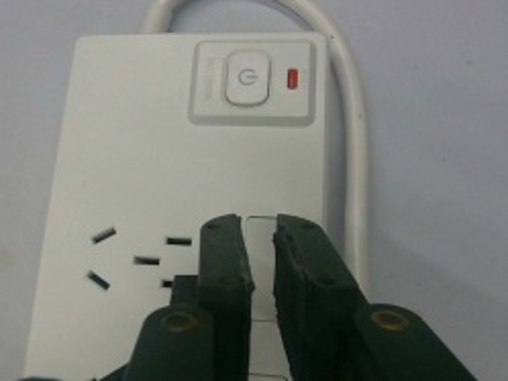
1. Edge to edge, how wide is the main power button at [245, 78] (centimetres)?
1.3
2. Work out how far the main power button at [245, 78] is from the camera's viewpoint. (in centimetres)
13.6
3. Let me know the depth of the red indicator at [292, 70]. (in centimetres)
13.5
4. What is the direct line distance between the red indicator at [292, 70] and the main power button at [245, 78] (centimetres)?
1.4
